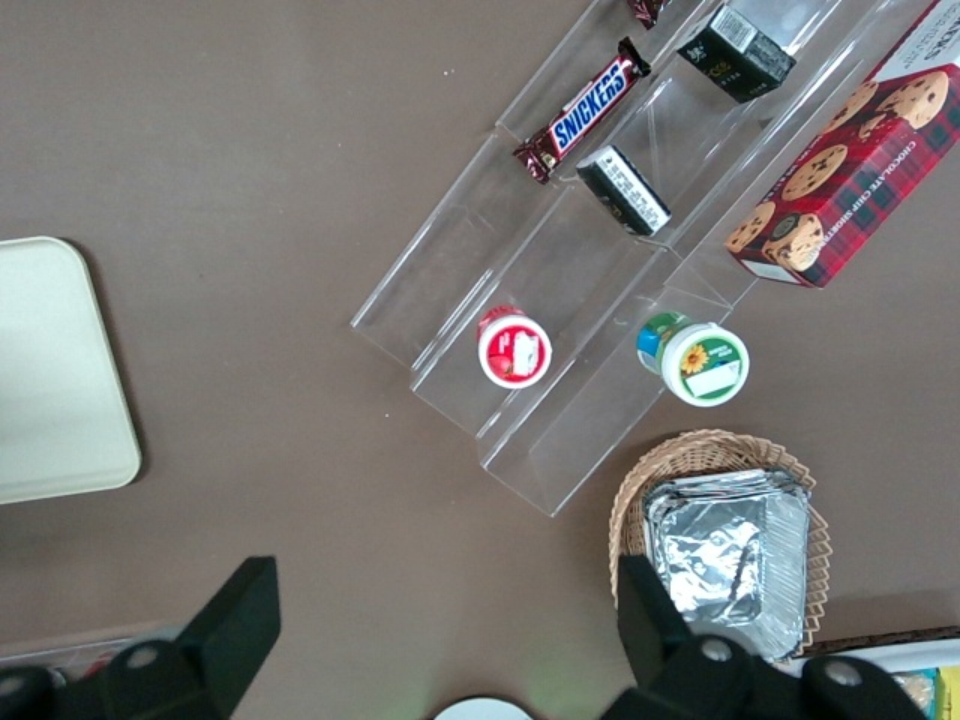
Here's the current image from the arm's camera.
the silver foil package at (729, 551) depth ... 62 cm.
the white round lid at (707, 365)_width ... 5 cm.
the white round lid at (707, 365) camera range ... 37 cm.
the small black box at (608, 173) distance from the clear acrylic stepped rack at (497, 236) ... 20 cm.
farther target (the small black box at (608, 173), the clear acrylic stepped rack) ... The clear acrylic stepped rack.
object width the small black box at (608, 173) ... 3 cm.
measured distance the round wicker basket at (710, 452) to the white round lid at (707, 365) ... 29 cm.
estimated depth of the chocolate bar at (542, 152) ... 49 cm.
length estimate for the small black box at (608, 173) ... 7 cm.
